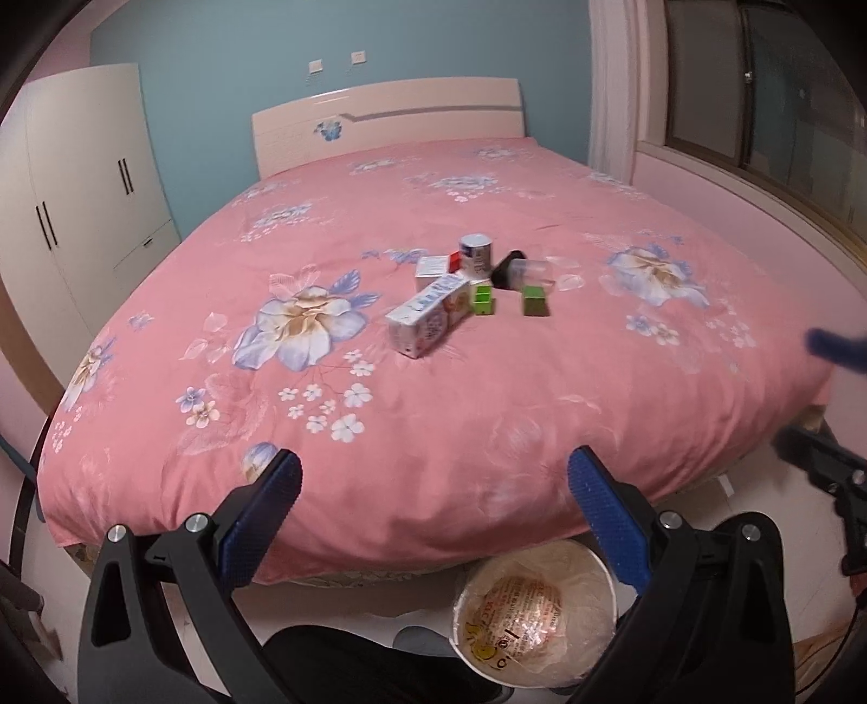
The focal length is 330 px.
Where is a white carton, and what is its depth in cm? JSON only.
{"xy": [420, 324], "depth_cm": 35.3}
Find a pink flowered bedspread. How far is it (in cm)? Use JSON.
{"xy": [666, 358], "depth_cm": 33.6}
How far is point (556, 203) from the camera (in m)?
0.759
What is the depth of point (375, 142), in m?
1.760
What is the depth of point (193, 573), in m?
0.046
